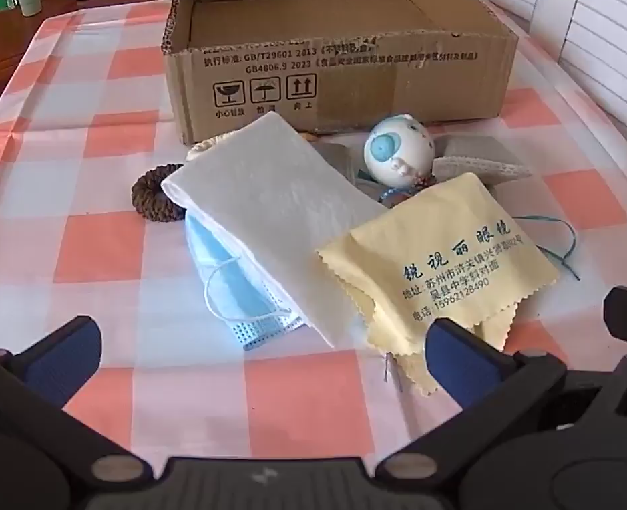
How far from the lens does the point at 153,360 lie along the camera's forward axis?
0.24 m

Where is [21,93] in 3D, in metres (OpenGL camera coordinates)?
(-0.268, 0.145, -0.384)

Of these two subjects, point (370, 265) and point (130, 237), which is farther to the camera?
point (130, 237)

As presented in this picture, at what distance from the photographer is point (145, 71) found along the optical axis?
1.346 ft

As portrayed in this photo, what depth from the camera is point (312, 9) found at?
18.75 inches

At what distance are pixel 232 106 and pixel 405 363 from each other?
0.656 feet

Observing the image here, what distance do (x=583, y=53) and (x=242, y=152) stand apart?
43.9 centimetres

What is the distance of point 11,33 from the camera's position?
0.58 meters

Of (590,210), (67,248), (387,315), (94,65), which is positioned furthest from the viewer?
(94,65)

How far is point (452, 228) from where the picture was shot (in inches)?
10.04

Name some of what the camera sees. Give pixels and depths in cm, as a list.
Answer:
- white folded cloth [276, 209]: 25.2 cm
- blue face mask [232, 283]: 24.9 cm
- checked tablecloth [83, 182]: 31.7 cm
- dark brown hair scrunchie [149, 192]: 29.5 cm
- cardboard box [336, 76]: 31.8 cm

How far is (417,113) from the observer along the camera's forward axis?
0.35 m

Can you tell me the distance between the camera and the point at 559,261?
0.29 m

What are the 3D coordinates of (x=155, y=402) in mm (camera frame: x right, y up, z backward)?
(-74, -73, -226)

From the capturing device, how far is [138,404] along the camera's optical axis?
22.3cm

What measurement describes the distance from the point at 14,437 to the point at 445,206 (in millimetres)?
230

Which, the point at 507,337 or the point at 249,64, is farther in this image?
the point at 249,64

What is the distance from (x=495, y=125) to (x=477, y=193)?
0.486 ft
